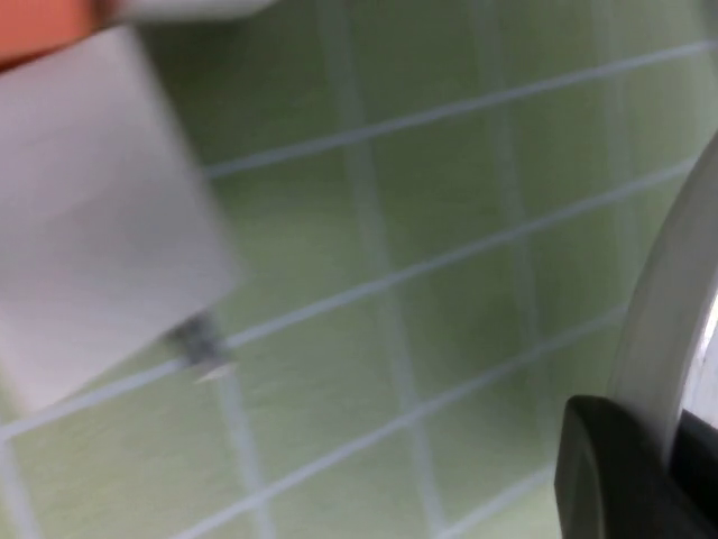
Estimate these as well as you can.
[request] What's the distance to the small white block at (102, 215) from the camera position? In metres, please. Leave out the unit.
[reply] 0.125
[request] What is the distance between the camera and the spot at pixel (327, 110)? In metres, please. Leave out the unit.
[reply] 0.178
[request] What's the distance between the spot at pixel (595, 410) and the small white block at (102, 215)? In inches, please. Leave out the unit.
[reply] 3.6
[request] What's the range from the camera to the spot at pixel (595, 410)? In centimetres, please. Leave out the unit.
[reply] 10.5
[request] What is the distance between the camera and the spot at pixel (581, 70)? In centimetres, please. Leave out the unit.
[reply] 22.4
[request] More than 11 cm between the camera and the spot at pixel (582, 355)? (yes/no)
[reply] yes
